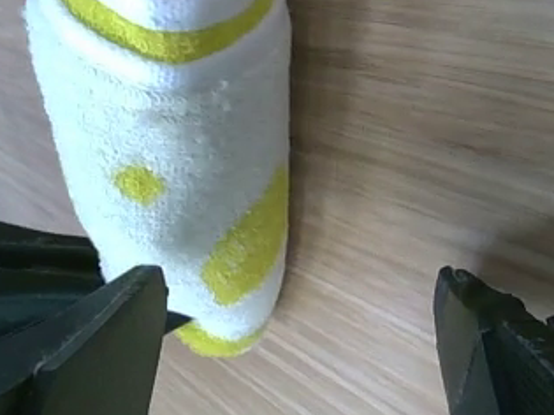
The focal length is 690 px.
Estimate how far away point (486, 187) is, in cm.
13.8
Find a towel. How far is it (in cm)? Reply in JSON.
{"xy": [157, 13], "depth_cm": 12.3}
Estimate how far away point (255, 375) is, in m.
0.257
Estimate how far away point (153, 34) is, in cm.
12.5
